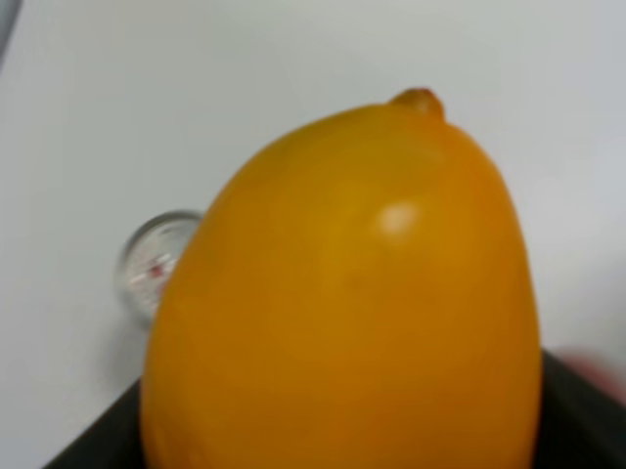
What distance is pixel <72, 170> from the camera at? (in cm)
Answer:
Pixel <72, 170> sits about 41.2 cm away.
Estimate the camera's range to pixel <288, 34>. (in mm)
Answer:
436 mm.
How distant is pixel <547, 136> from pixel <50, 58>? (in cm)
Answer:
I get 35.8 cm.
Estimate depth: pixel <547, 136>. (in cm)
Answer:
Roughly 38.4 cm.
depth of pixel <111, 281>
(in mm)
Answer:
The depth is 378 mm.
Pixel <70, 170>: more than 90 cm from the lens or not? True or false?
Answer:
false
